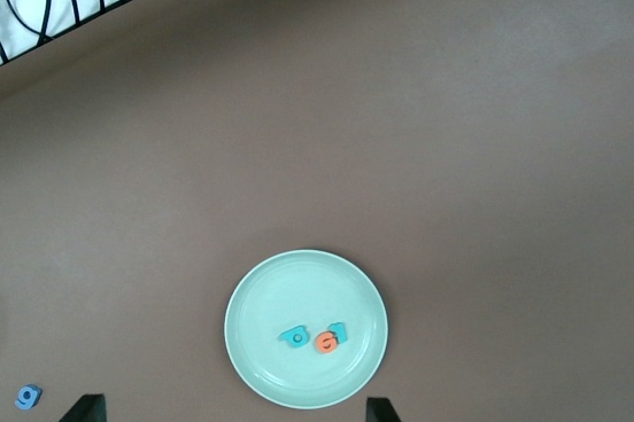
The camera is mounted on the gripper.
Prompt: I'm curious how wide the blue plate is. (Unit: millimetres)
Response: 199 mm

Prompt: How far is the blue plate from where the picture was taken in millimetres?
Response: 561 mm

